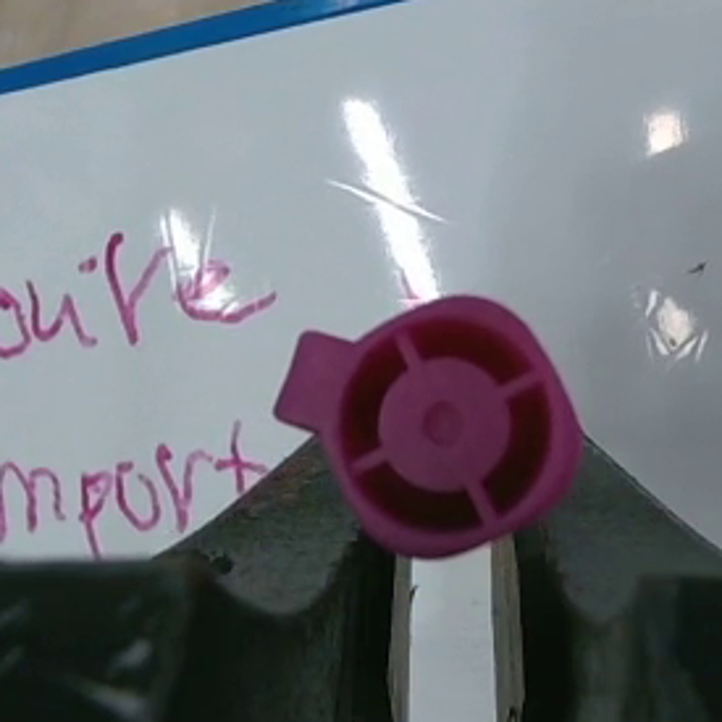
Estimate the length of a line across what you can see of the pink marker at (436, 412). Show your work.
Actual span ≈ 1.7 cm
Endpoints: (343, 487), (532, 337)
Span in pixels = √((532 − 343)² + (487 − 337)²) = 241 px
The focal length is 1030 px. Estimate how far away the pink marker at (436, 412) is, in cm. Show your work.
Distance = focal length × actual span ÷ span in pixels = 1030 × 1.7 ÷ 241 = 7.3 cm
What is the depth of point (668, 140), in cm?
18.2
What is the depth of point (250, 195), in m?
0.220
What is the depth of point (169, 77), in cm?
22.1
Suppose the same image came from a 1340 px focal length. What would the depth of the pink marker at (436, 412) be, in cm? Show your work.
Distance = focal length × actual span ÷ span in pixels = 1340 × 1.7 ÷ 241 = 9.5 cm
